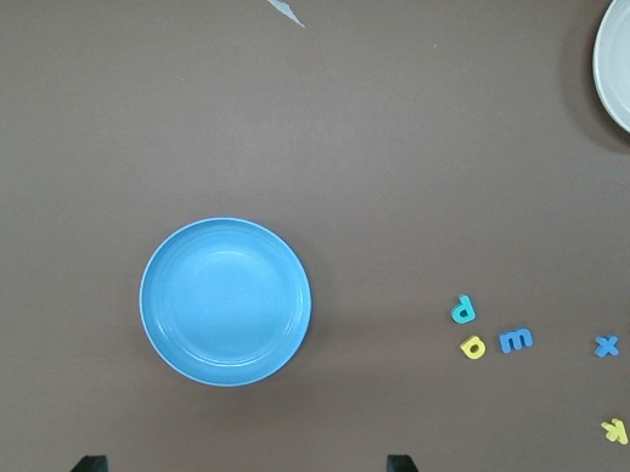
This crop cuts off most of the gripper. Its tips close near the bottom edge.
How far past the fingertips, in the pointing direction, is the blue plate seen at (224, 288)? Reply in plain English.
0.398 m or so.
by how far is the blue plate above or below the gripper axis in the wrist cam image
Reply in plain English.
0.026 m up relative to the gripper axis.
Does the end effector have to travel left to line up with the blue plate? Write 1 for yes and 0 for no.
1
